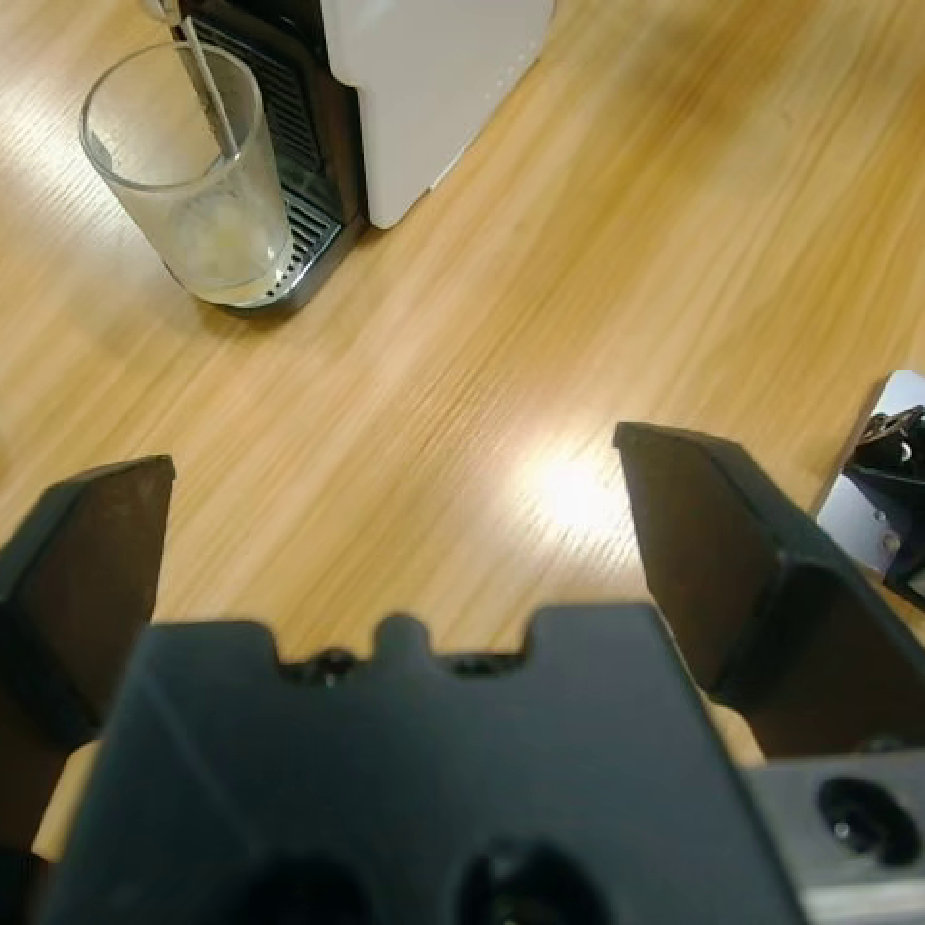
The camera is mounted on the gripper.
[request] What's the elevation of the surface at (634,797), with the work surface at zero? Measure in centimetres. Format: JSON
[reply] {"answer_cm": 24.3}
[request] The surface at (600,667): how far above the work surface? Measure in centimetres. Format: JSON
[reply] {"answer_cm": 23.6}
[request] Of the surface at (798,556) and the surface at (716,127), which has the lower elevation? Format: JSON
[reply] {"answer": "surface at (716,127)"}
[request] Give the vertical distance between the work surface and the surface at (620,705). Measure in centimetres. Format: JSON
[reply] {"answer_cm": 23.8}
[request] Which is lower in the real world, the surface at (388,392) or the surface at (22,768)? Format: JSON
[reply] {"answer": "surface at (388,392)"}
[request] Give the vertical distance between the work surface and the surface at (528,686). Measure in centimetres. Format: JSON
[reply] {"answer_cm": 23.7}
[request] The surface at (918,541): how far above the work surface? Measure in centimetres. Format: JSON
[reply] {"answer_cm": 2.2}
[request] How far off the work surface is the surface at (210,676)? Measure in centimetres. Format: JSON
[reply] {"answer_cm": 23.5}
